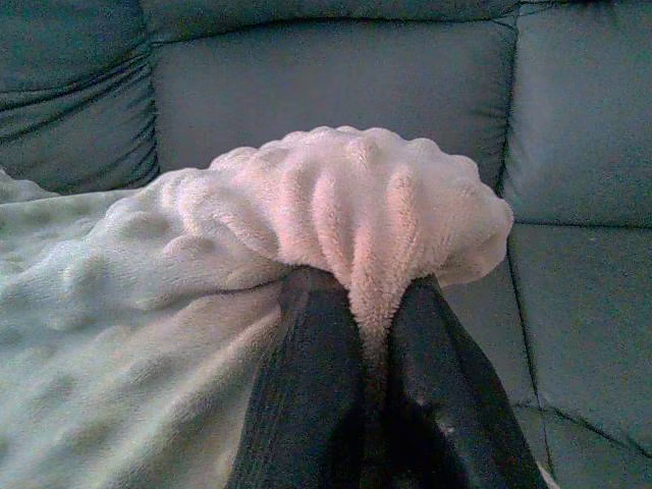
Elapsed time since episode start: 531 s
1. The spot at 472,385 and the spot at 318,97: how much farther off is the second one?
47.3 centimeters.
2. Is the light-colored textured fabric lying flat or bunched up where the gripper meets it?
It's bunched up into folds at the gripper.
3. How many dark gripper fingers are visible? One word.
Two
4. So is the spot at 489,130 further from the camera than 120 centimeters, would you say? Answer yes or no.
No.
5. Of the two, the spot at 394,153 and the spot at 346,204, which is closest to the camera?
The spot at 346,204.
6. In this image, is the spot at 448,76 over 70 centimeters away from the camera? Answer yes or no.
No.
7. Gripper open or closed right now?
Mostly closed, pinching the fabric
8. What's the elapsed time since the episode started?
It's been 531 s since the episode started.
